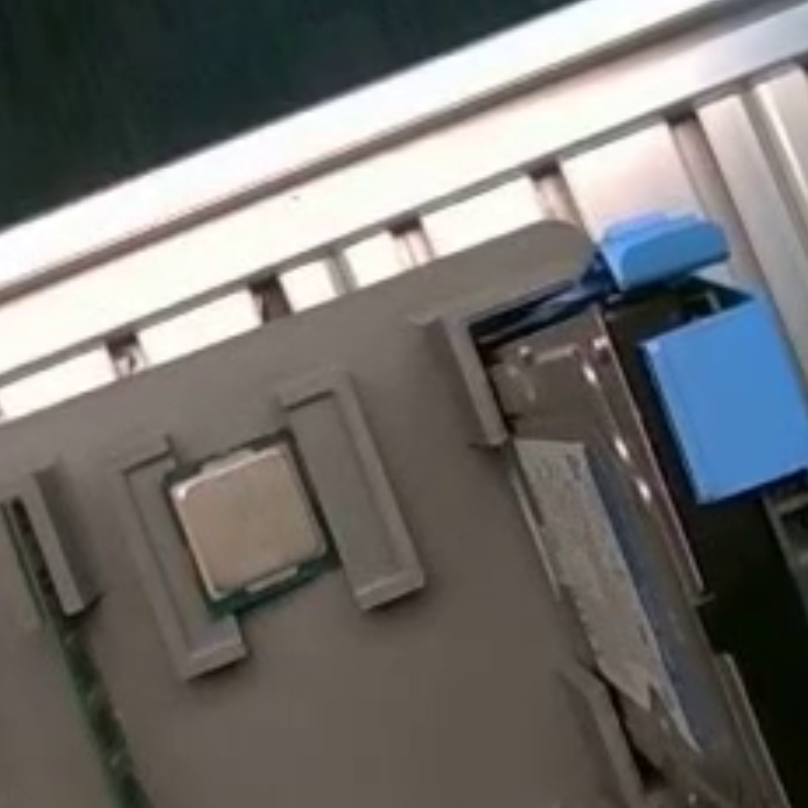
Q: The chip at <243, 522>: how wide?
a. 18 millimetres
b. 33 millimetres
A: b. 33 millimetres
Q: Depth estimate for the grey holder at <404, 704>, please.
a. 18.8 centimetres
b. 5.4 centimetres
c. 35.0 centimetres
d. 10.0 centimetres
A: c. 35.0 centimetres
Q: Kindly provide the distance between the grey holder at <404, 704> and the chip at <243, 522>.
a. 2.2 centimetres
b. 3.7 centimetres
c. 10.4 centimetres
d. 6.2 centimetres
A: d. 6.2 centimetres
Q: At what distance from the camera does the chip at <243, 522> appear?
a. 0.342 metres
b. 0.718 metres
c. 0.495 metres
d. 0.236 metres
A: a. 0.342 metres
